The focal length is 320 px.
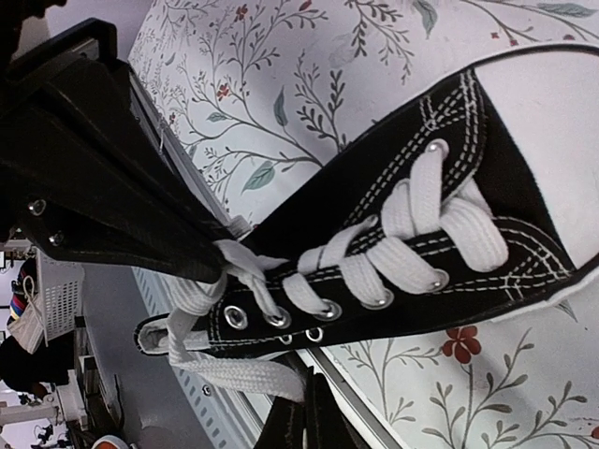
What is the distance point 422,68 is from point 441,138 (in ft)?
0.207

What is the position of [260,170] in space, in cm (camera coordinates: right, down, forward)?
(-2.6, -3.3, 20.3)

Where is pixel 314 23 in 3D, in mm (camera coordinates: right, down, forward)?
(9, -127, 177)

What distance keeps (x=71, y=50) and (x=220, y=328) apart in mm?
122

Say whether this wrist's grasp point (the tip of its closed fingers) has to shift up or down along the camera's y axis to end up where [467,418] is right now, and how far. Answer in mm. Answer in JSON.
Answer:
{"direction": "down", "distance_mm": 33}

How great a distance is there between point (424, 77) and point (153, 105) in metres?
0.326

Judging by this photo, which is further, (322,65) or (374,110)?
(322,65)

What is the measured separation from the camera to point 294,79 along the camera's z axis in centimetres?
18.7

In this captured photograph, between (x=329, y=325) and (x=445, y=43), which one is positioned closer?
(x=329, y=325)

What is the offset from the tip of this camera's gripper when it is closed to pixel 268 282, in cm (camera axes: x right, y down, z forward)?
(-1.2, -3.3, 0.8)

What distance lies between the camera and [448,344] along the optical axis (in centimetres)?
11.9

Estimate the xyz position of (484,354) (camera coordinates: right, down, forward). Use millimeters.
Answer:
(75, 54, 108)

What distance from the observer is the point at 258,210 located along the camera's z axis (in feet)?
0.662

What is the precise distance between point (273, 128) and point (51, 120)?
0.143m

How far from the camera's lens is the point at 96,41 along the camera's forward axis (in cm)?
9.4

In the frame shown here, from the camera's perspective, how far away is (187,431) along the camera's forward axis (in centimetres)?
26.2

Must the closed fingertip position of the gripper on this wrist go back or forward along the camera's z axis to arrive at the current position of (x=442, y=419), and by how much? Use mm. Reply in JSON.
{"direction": "forward", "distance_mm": 23}

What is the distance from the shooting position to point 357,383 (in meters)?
0.147

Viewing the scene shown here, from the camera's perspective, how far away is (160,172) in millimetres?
84

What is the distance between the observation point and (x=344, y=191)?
4.89 inches

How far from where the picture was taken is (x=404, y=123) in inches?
4.20

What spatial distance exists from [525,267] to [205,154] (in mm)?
235

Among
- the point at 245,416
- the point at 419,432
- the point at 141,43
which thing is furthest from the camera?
the point at 141,43

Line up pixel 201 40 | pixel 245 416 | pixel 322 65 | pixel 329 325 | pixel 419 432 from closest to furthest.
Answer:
pixel 329 325 < pixel 419 432 < pixel 322 65 < pixel 245 416 < pixel 201 40

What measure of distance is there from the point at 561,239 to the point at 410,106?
0.069m

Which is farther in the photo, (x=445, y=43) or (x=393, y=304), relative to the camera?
(x=445, y=43)

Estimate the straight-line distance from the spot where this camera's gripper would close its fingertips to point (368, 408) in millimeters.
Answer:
72
